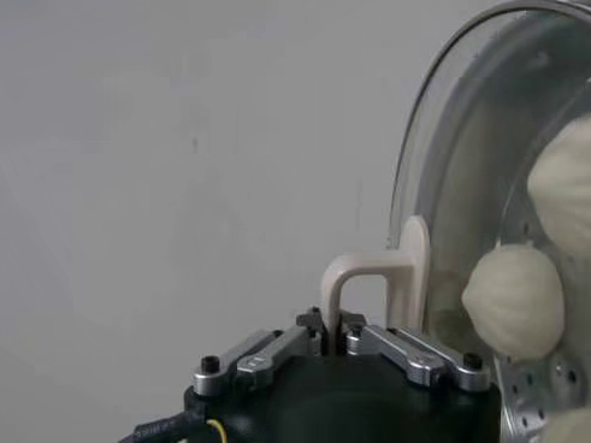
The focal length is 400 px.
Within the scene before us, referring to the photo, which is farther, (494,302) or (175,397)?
(175,397)

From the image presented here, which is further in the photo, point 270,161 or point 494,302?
point 270,161

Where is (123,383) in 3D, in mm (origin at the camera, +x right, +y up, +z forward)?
(-239, -224, 549)

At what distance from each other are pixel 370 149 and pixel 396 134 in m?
0.040

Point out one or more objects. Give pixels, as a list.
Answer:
- cover (485, 145)

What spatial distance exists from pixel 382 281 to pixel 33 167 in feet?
1.617

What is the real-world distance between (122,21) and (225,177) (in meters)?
0.242

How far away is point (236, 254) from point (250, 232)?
35 mm

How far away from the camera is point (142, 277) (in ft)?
1.774

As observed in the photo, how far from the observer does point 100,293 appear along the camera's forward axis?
1.786ft

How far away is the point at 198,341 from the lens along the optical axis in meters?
0.542

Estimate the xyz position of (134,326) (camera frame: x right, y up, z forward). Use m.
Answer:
(-0.221, -0.144, 0.544)

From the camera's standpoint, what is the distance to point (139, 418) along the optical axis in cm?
55.1

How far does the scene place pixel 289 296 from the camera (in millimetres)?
536

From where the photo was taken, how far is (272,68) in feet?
1.688

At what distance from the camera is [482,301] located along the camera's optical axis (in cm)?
26.3

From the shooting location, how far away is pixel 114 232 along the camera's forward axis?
21.23 inches
